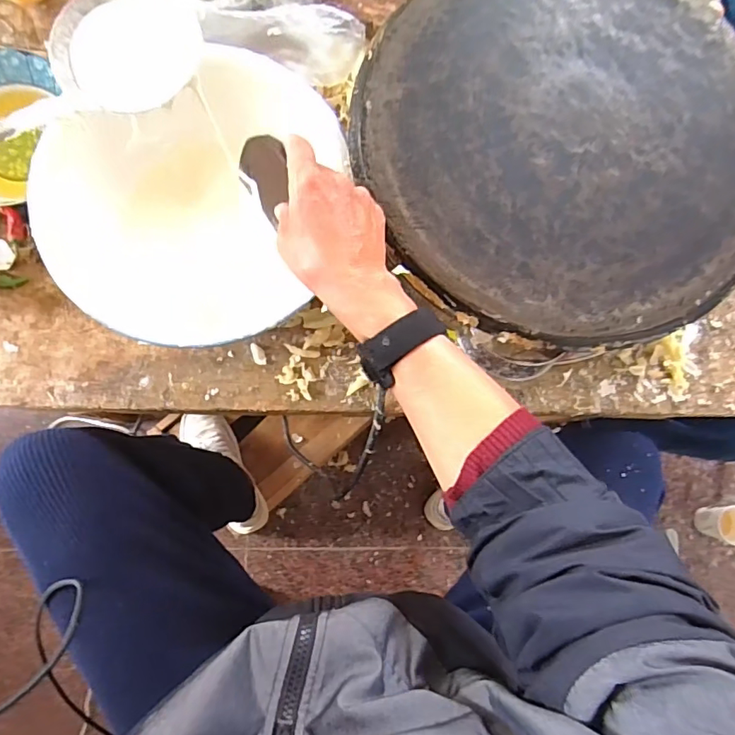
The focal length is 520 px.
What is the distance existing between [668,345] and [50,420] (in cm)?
104.3

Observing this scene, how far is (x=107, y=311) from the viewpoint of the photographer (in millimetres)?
465

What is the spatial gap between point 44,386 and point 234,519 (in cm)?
35.1

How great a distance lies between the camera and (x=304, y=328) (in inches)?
22.56

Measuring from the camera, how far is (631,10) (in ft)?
1.622

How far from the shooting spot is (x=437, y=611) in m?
0.370

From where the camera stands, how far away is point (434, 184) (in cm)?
45.3

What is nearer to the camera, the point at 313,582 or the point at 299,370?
the point at 299,370

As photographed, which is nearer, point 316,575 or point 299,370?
point 299,370

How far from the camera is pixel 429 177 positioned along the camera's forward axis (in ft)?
1.489

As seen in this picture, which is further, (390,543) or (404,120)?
(390,543)

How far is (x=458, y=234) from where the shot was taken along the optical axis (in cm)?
44.8

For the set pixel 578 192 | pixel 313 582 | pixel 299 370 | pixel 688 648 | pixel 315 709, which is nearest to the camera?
pixel 688 648

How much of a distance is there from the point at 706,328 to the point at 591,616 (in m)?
0.488

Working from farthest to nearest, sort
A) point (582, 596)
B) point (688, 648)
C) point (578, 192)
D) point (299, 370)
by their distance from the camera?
point (299, 370) > point (578, 192) > point (582, 596) > point (688, 648)

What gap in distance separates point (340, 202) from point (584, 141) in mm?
235

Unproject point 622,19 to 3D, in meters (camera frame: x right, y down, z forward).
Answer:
(0.226, -0.308, 0.492)

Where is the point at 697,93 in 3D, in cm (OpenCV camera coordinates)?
(28.5, -23.5, 47.6)

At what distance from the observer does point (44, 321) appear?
562 millimetres

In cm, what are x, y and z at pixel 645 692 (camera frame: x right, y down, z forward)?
(11.1, 13.1, 20.2)

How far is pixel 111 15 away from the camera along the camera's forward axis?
0.418 meters

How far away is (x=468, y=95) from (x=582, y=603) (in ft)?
1.351

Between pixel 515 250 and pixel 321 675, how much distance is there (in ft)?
1.155
